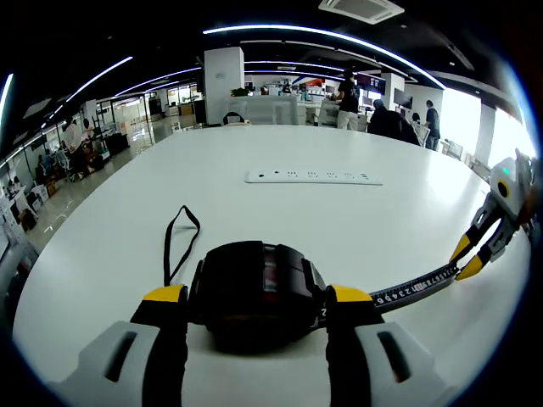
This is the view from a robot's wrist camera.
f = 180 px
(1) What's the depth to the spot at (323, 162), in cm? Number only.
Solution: 42.2
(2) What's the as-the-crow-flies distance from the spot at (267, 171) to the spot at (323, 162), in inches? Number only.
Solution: 6.1
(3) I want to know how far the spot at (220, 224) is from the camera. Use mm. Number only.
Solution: 243
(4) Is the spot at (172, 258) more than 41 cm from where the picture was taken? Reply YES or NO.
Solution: NO
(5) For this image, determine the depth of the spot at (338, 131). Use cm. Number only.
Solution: 79.9
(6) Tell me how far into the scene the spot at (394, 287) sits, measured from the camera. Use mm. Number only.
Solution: 142
